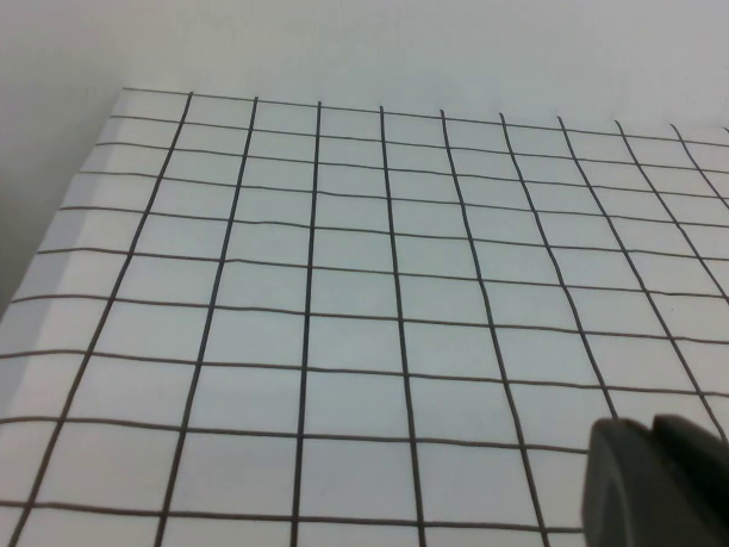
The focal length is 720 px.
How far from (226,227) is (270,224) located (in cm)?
3.0

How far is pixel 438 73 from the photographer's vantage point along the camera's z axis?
0.673m

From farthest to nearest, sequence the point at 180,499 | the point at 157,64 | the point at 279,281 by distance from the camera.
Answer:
the point at 157,64
the point at 279,281
the point at 180,499

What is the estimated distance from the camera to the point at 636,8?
656 mm

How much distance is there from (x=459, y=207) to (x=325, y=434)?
25.6cm

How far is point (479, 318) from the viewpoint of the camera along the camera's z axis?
46.0cm

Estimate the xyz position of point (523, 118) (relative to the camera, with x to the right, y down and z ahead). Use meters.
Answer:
(0.154, -0.151, 0.710)

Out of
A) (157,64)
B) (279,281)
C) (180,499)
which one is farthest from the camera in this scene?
(157,64)

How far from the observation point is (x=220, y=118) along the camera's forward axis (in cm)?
62.9

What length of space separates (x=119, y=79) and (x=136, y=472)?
420mm

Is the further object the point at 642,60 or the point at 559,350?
the point at 642,60

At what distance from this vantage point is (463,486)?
1.173 feet

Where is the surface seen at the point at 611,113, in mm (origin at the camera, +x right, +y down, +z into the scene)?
(241, -156, 715)

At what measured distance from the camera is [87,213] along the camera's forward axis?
0.494 m

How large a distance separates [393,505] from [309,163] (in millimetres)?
322

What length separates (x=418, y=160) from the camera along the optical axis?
2.041ft

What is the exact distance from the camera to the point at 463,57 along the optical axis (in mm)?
667

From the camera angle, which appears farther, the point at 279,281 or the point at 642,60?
the point at 642,60

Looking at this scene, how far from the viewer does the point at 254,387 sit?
389 millimetres

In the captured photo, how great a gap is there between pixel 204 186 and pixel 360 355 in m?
0.201

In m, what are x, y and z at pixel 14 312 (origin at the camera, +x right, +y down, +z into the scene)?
(-0.201, 0.023, 0.419)

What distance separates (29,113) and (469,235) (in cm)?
41.6

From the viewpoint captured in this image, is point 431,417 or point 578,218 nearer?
point 431,417
